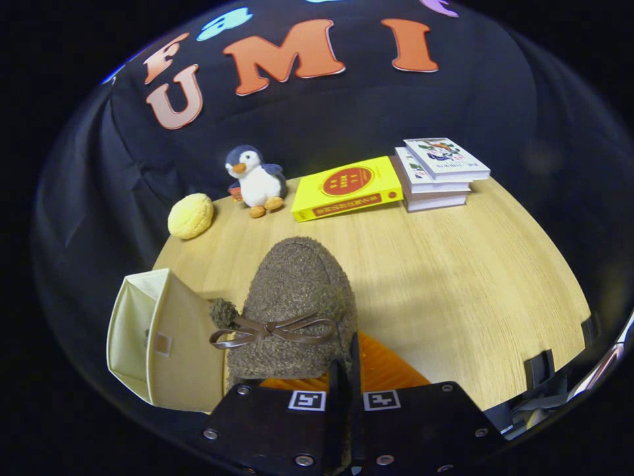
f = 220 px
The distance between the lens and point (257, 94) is 54 cm.
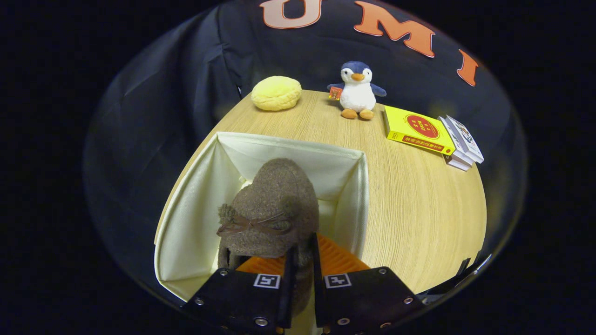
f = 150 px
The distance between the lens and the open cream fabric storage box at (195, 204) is 17 cm.
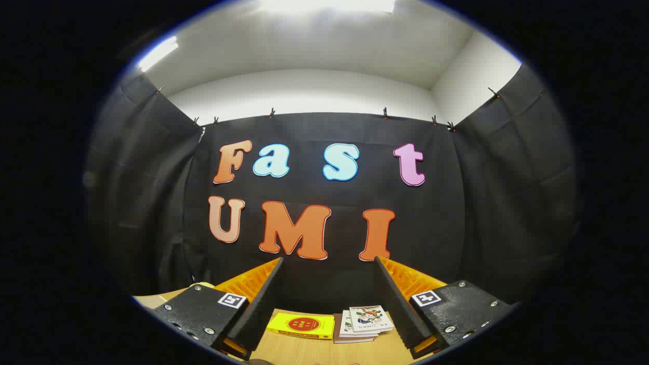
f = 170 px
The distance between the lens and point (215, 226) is 90 cm.
